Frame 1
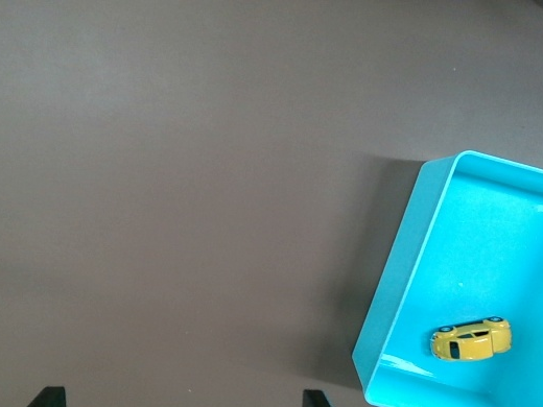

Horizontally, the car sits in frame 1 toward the right.
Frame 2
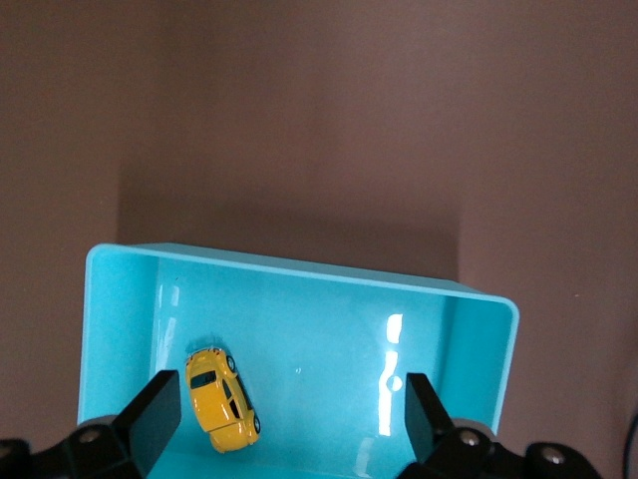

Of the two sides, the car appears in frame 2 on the left.
